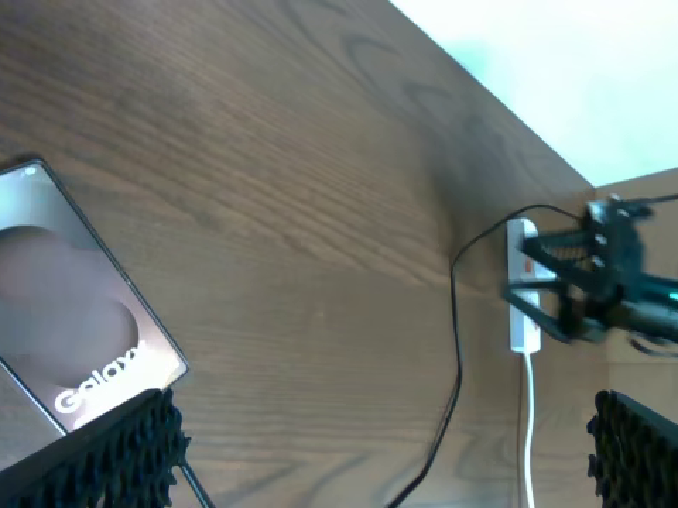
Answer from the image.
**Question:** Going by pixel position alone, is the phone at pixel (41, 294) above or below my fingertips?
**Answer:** In the frame, the phone at pixel (41, 294) is above the fingertips.

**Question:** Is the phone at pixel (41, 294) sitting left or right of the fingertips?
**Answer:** Left, that's it.

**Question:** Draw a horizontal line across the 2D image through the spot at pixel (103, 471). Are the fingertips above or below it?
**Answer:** In the 2D image, the fingertips are above the spot at pixel (103, 471).

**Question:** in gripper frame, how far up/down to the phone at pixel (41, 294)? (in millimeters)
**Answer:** Go 64 mm down.

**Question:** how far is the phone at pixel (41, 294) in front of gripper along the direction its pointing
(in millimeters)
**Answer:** Something like 154 mm.

